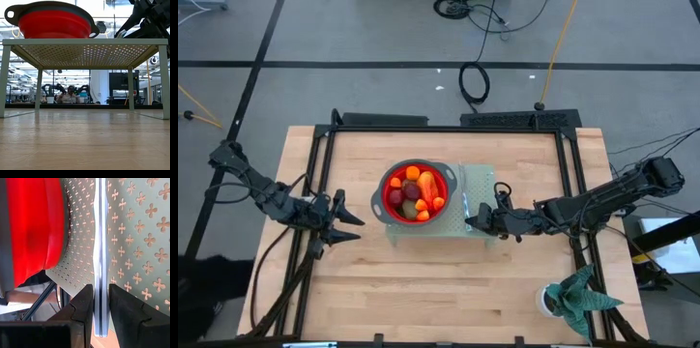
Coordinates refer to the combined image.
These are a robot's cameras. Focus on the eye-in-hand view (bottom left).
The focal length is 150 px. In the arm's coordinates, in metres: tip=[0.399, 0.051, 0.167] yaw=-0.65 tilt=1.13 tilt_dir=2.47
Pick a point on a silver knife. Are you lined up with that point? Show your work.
Silver knife: at (98, 295)
Where the gripper would land if lowered straight down: (118, 285)
Offset right in the picture ~ 0.006 m (as if seen from straight overhead; perspective puts the point's pixel left of the landing spot)
Offset up in the picture ~ 0.000 m
Picture right, in the arm's axes = (cos(yaw), sin(yaw)) = (cos(-0.65), sin(-0.65)) = (0.796, -0.605)
Picture up, in the arm's axes = (-sin(yaw), cos(yaw)) = (0.605, 0.796)
Move = offset right * picture right + offset up * picture up = 0.006 * (0.796, -0.605) + 0.000 * (0.605, 0.796) = (0.005, -0.004) m
Target = tip + move = (0.399, 0.051) + (0.005, -0.004) = (0.404, 0.047) m
Distance to move = sqrt(0.005**2 + (-0.004)**2) = 0.006 m
Lined up (within 0.02 m)? 0.006 < 0.02, so yes
